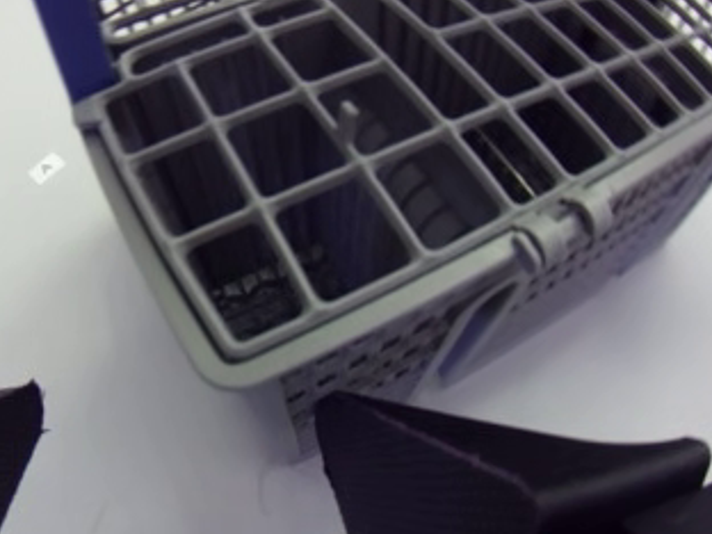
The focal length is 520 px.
point x=329, y=510 range from camera - 163 mm
point x=23, y=103 range from camera - 254 mm
point x=530, y=425 range from camera - 181 mm
